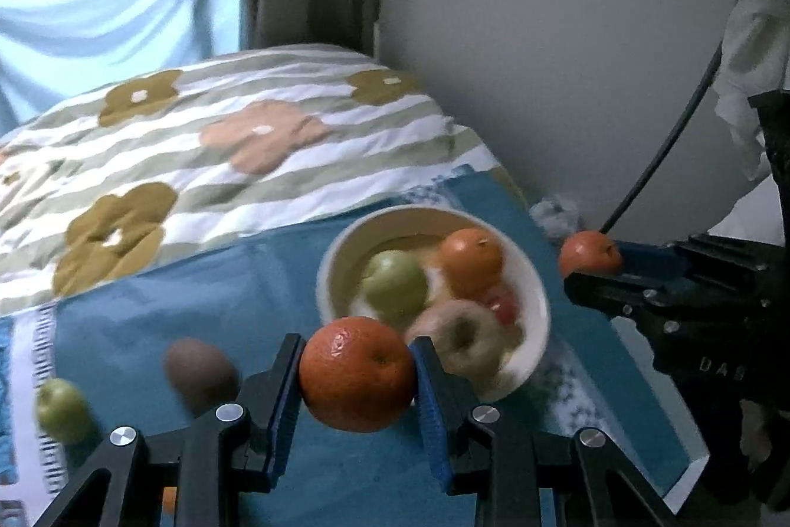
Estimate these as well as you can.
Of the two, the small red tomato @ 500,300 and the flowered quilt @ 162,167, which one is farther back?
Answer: The flowered quilt.
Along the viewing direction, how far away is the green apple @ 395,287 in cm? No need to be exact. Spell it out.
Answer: Twenty-seven centimetres.
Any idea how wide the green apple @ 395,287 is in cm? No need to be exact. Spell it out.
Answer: Five centimetres.
